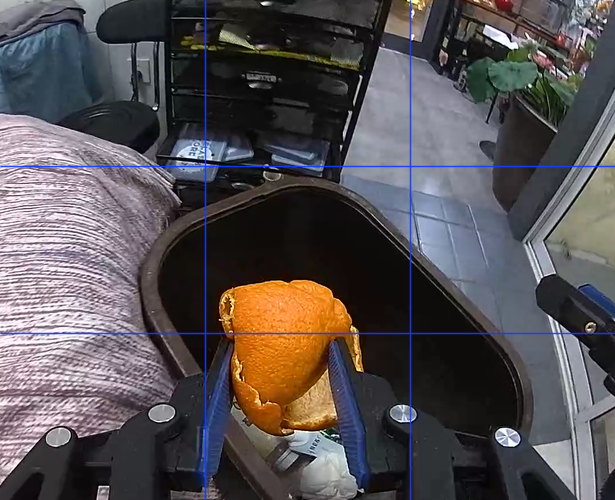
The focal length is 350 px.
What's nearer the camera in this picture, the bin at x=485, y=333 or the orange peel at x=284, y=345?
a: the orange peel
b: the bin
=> a: the orange peel
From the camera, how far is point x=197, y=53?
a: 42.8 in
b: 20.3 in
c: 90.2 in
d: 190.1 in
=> b: 20.3 in
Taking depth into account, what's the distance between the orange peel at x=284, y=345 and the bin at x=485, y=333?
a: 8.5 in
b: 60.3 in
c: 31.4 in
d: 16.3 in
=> a: 8.5 in
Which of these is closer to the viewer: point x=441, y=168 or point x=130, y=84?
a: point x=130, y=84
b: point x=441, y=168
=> a: point x=130, y=84
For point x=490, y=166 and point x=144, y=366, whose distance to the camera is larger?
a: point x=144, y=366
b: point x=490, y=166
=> b: point x=490, y=166
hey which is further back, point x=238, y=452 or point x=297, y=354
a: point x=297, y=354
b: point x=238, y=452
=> b: point x=238, y=452
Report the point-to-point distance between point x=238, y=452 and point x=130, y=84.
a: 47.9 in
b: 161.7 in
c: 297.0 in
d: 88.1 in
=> a: 47.9 in
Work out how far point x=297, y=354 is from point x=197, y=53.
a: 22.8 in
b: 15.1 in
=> a: 22.8 in
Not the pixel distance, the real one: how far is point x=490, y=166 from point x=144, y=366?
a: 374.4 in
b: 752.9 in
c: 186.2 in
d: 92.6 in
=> d: 92.6 in
